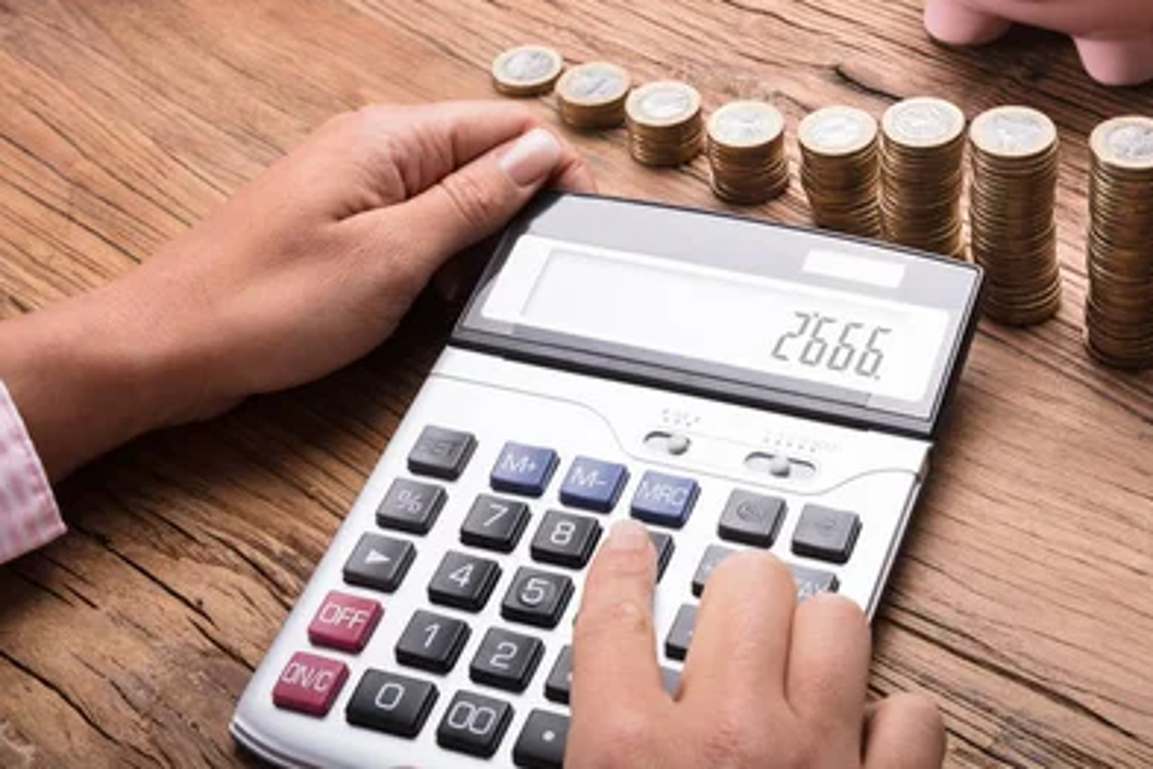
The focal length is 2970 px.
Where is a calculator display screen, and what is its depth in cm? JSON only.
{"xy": [726, 315], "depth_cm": 77.1}
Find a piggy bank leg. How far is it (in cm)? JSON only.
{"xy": [1128, 57], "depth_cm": 86.2}
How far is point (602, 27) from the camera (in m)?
0.908
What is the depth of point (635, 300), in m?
0.779
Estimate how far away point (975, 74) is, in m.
0.879
